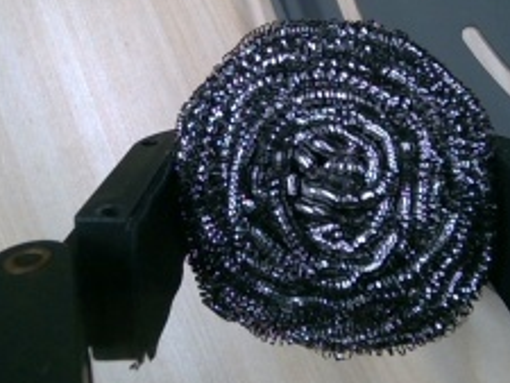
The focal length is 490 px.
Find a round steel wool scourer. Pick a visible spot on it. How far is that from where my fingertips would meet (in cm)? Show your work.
Where the fingertips would meet: pixel (319, 155), depth ≈ 11.2 cm
Round steel wool scourer: pixel (336, 150), depth ≈ 8.0 cm
Ahead = object depth - fingertip depth = 8.0 - 11.2 = -3.2 cm
Right of the fingertips ≈ 0.0 cm
Down from the fingertips ≈ -0.3 cm
Total distance = √(ahead² + right² + down²) = √((-3.2)² + 0.0² + (-0.3)²) = 3.2 cm
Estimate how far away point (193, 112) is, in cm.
8.5
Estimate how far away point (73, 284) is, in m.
0.062
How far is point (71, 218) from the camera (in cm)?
21.2
